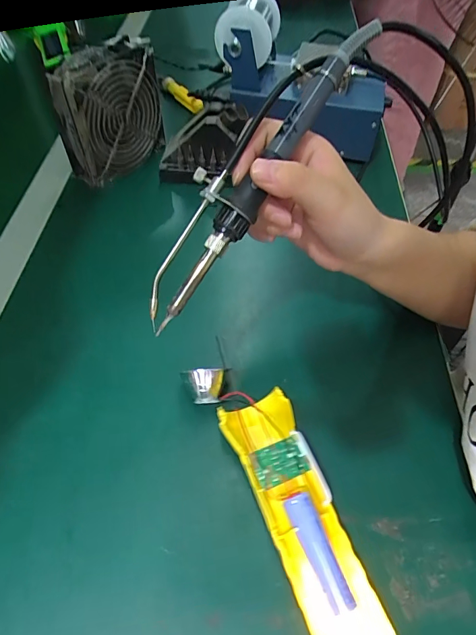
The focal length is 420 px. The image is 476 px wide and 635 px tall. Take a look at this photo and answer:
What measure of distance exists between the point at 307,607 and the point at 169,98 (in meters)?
0.639

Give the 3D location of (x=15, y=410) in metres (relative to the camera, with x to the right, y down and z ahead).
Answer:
(-0.176, 0.073, 0.328)

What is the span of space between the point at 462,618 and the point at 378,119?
1.512ft

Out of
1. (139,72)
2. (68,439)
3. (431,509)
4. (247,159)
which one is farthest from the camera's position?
(139,72)

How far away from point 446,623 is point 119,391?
26.9 cm

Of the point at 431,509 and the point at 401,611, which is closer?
the point at 401,611

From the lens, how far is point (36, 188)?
18.26 inches

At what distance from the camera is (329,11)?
0.756 metres

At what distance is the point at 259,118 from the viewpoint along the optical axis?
0.235 m

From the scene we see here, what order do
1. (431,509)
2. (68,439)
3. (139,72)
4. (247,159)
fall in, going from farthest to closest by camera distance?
1. (139,72)
2. (68,439)
3. (431,509)
4. (247,159)

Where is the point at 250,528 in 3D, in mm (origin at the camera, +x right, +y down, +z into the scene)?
(8, 142, 279)

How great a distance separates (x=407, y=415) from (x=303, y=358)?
9.4 cm

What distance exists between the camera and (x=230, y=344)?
1.203 ft

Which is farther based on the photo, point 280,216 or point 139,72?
point 139,72

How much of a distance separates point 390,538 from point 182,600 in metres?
0.140

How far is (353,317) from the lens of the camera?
1.273 feet

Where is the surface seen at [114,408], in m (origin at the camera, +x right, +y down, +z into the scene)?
(-0.098, 0.072, 0.331)

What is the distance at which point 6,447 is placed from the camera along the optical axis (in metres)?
0.313

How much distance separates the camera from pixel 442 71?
987mm

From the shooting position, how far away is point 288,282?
410 mm

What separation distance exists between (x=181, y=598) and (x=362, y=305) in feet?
0.906

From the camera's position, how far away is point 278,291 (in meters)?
0.405

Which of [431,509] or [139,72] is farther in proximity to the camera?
[139,72]
